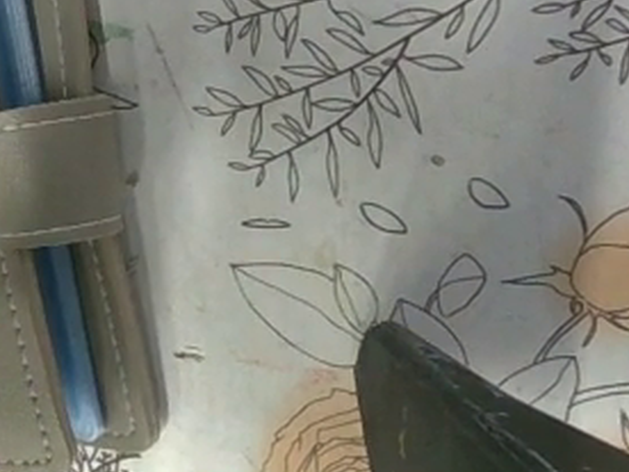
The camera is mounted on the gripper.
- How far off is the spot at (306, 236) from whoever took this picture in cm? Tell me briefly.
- It's roughly 15.5 cm from the lens.
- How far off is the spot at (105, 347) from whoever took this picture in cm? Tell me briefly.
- It's roughly 16.4 cm from the lens.
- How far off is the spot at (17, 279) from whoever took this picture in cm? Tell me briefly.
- It's roughly 15.2 cm from the lens.
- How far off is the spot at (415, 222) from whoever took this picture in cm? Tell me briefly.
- It's roughly 14.9 cm from the lens.
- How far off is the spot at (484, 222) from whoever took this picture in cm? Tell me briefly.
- It's roughly 14.6 cm from the lens.
